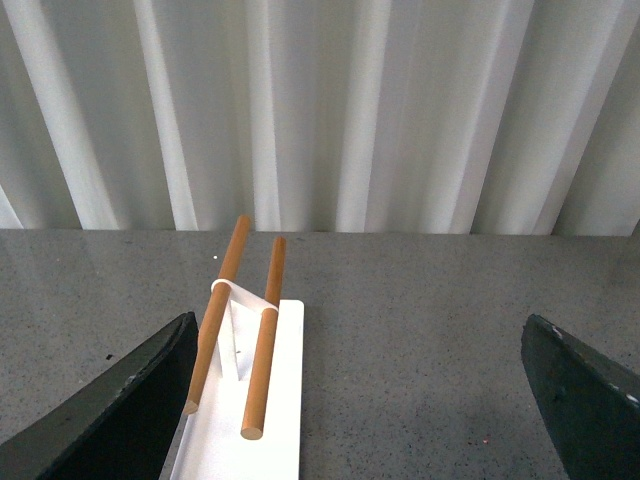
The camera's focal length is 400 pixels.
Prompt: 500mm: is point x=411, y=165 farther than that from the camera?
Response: Yes

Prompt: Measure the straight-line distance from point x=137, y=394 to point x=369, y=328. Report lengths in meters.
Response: About 0.450m apart.

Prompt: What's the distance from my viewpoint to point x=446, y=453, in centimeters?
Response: Approximately 36.8cm.

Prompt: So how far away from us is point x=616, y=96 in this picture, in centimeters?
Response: 62.4cm or so.

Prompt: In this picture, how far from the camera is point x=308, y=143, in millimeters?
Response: Roughly 621mm.

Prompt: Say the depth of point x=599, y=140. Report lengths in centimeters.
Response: Somewhere near 66.3cm.

